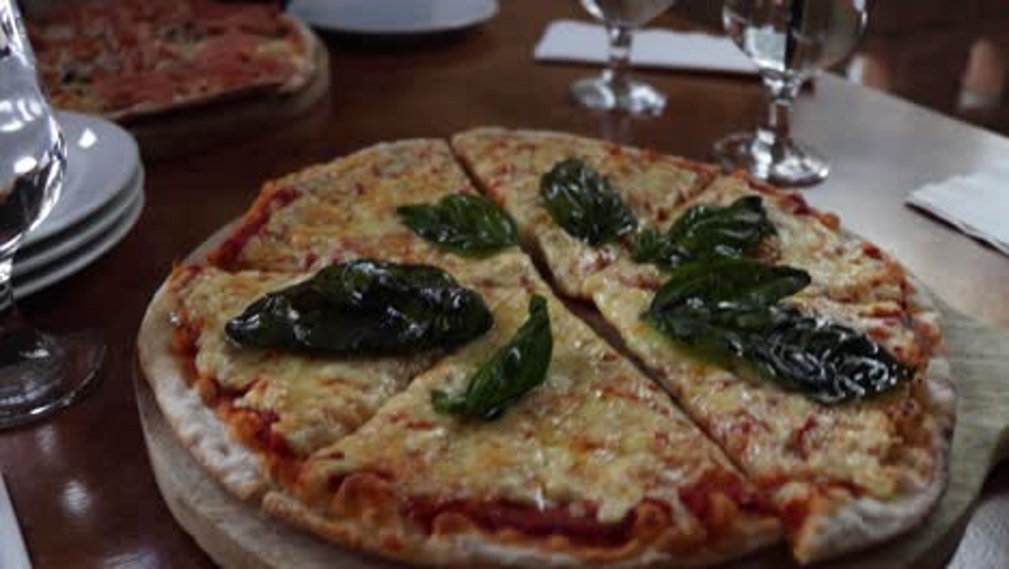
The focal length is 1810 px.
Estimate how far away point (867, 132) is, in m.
1.027
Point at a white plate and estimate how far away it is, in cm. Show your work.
Location: (89, 171)
Endpoints: (29, 244), (113, 126)
Size in pixels = sqrt((113 - 29)^2 + (244 - 126)^2) = 145 px
Physical size ≈ 6.8 cm
Depth = focal length * physical size / size in pixels = 1810 * 6.8 / 145 = 84.9 cm
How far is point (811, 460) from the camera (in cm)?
66.1
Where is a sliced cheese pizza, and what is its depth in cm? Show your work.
Location: (729, 350)
Endpoints: (479, 130), (941, 488)
Size in pixels = sqrt((941 - 479)^2 + (488 - 130)^2) = 584 px
Physical size ≈ 23.2 cm
Depth = focal length * physical size / size in pixels = 1810 * 23.2 / 584 = 71.9 cm
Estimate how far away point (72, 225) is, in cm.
79.4
